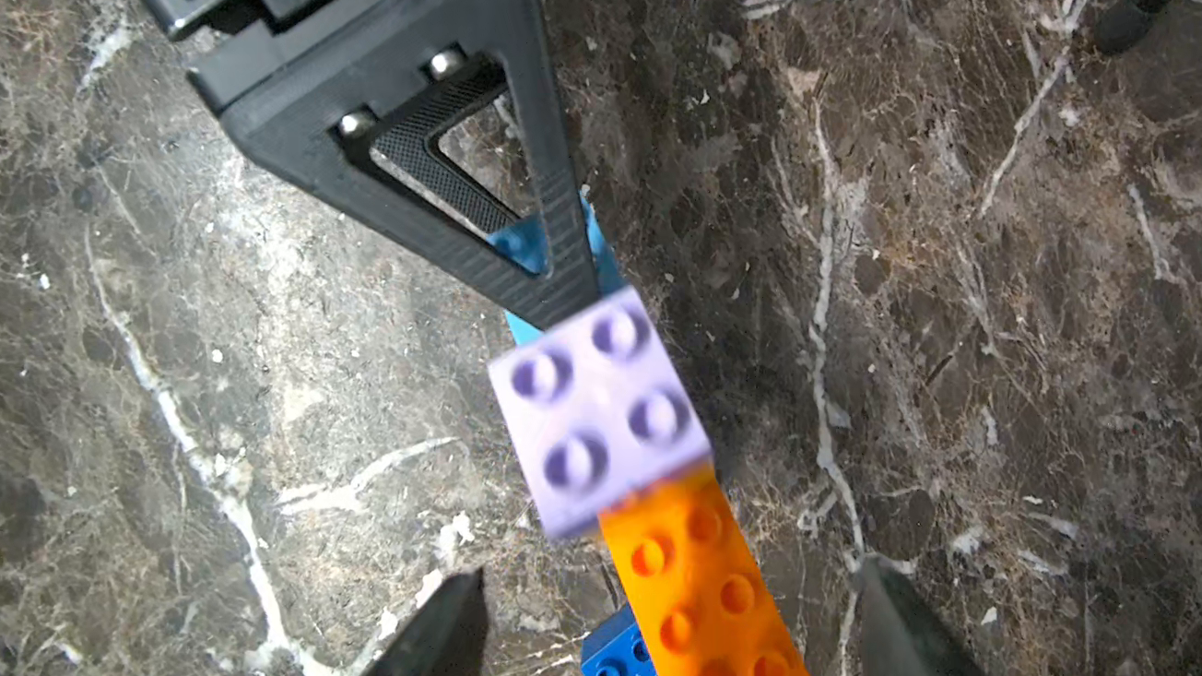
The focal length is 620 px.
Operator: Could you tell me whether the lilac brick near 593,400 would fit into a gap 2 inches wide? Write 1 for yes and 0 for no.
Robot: 1
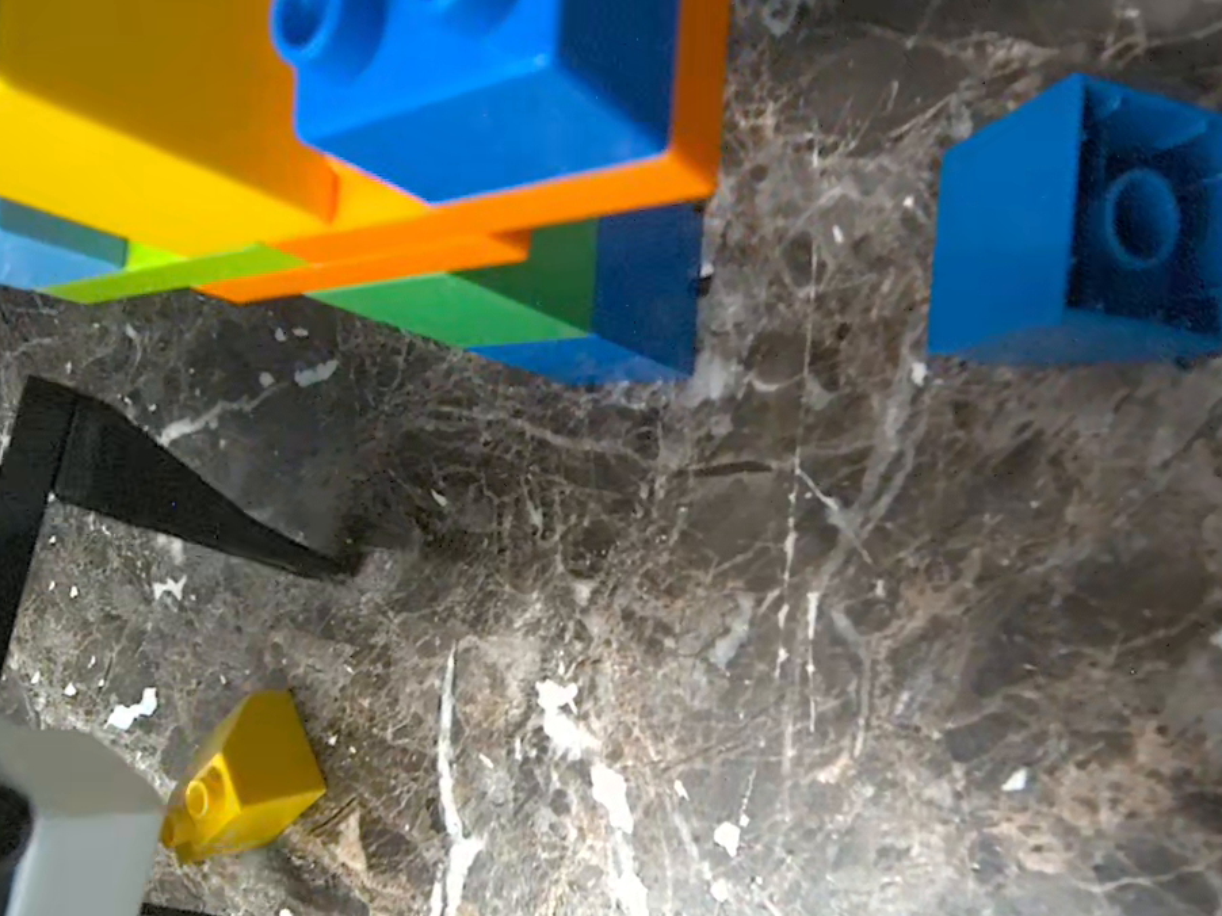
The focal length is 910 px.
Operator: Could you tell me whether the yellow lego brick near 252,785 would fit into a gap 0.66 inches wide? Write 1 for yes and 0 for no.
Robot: 0
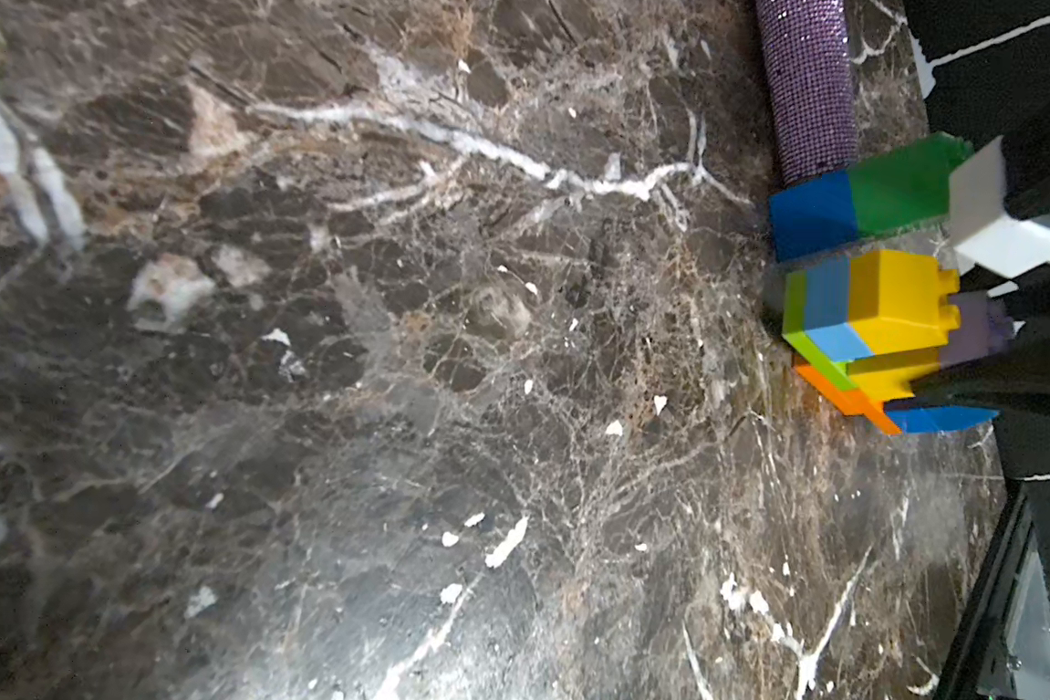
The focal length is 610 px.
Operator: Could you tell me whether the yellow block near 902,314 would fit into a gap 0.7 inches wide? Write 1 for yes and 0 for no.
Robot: 0
